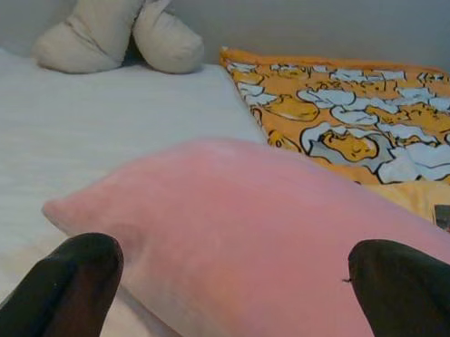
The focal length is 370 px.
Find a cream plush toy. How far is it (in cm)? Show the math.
Pixel: (90, 41)
Endpoints: (41, 36), (199, 36)
Span in the image = 199 - 41 = 158 px
Real span ≈ 44.5 cm
Distance = focal length * real span / span in the image = 370 * 44.5 / 158 = 104.2 cm
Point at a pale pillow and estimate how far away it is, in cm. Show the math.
Pixel: (169, 45)
Endpoints: (145, 58), (185, 25)
Span in the image = sqrt((185 - 145)^2 + (58 - 25)^2) = 52 px
Real span ≈ 15.0 cm
Distance = focal length * real span / span in the image = 370 * 15.0 / 52 = 106.7 cm
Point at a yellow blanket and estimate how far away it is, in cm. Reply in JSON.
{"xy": [380, 122], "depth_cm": 85.3}
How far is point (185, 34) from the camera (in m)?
1.05
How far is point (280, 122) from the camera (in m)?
0.81
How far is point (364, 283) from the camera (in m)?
0.10
